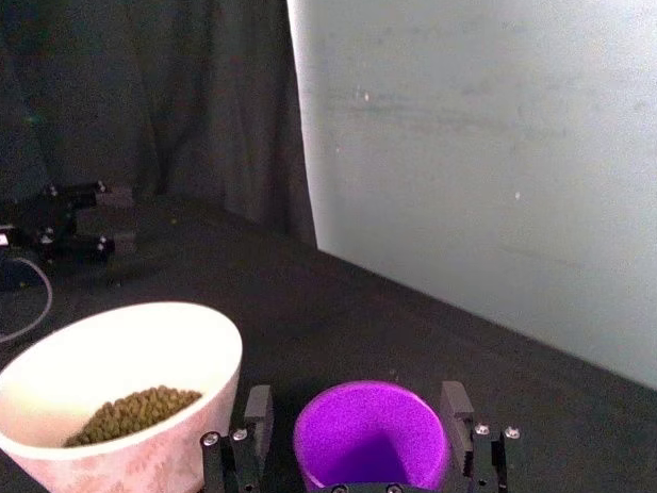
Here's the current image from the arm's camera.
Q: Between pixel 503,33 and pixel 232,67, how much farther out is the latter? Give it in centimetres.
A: 26.7 cm
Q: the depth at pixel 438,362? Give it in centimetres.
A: 36.1 cm
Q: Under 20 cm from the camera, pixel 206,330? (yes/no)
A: no
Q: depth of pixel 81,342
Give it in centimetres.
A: 27.5 cm
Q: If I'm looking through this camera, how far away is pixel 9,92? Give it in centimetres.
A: 67.7 cm
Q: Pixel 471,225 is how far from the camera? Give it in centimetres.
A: 72.0 cm
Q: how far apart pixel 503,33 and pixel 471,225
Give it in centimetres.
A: 29.7 cm
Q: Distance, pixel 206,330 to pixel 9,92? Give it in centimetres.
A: 66.2 cm
